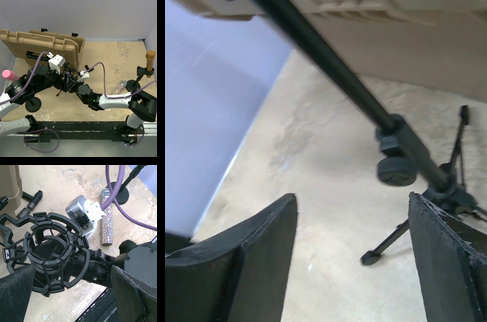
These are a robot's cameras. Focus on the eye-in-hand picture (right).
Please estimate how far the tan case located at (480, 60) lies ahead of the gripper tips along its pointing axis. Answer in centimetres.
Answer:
Around 15 cm
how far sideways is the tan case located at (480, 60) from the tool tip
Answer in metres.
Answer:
Right: 0.11 m
